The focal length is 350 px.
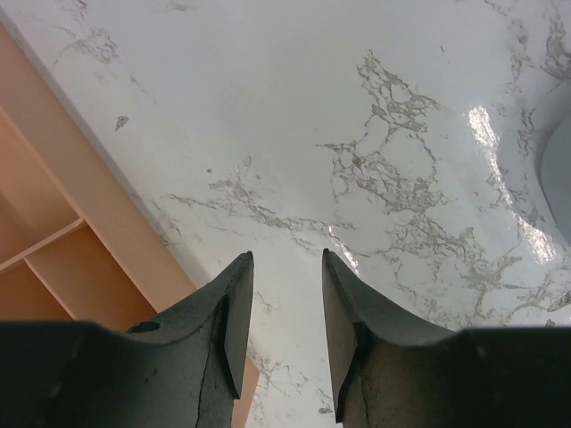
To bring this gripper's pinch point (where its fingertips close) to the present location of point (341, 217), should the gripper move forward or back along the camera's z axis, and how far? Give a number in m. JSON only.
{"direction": "forward", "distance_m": 0.066}

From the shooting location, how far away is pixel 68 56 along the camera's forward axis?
0.682 ft

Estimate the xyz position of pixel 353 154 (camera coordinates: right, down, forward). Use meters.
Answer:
(0.037, -0.035, 0.203)

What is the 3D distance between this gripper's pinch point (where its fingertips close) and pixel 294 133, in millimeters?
86

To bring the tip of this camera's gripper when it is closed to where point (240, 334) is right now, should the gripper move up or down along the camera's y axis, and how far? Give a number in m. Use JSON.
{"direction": "down", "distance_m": 0.018}

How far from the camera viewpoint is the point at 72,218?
8.58 inches

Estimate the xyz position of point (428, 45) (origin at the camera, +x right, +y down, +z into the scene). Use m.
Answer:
(0.071, -0.088, 0.179)

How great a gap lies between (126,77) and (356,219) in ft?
0.53

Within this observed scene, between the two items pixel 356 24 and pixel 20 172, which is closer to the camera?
pixel 356 24

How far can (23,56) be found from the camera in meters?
0.21

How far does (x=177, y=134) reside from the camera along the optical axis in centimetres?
21.4

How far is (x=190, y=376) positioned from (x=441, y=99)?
184 mm

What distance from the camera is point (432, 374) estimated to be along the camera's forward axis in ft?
0.13

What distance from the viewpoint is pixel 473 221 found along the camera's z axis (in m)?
0.20

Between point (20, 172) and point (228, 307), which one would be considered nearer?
point (228, 307)

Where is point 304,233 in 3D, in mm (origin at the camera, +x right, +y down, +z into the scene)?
(9, 11, 222)

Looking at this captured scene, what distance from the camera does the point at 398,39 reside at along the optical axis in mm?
181

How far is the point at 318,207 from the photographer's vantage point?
8.49 inches

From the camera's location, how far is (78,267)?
0.20m

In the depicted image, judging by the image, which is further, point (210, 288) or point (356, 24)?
point (356, 24)

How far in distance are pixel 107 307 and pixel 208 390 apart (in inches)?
6.71

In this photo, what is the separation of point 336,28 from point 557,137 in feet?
0.43

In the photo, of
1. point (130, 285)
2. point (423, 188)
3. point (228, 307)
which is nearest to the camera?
point (228, 307)

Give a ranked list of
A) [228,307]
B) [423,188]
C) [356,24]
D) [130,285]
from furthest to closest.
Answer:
1. [130,285]
2. [423,188]
3. [356,24]
4. [228,307]

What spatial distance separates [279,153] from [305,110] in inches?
1.16

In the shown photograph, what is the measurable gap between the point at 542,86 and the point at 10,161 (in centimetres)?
30.2

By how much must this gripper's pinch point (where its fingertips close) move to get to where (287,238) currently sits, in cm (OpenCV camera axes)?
(0.0, -0.4, 7.6)
